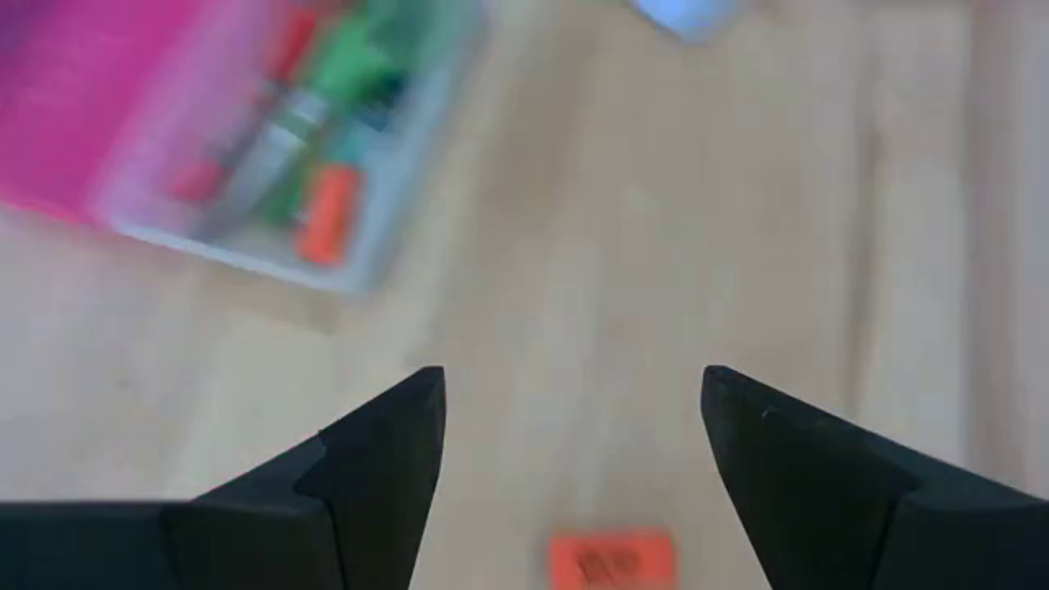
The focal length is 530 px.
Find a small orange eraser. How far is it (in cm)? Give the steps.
Pixel: (610, 559)
Edges: (548, 558), (677, 558)
Size in pixels = 677 - 548 = 129 px
Actual size ≈ 5.1 cm
Distance = focal length * actual size / size in pixels = 530 * 5.1 / 129 = 21.0 cm
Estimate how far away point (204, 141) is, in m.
0.28
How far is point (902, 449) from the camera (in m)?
0.07
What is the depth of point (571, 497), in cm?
22.2
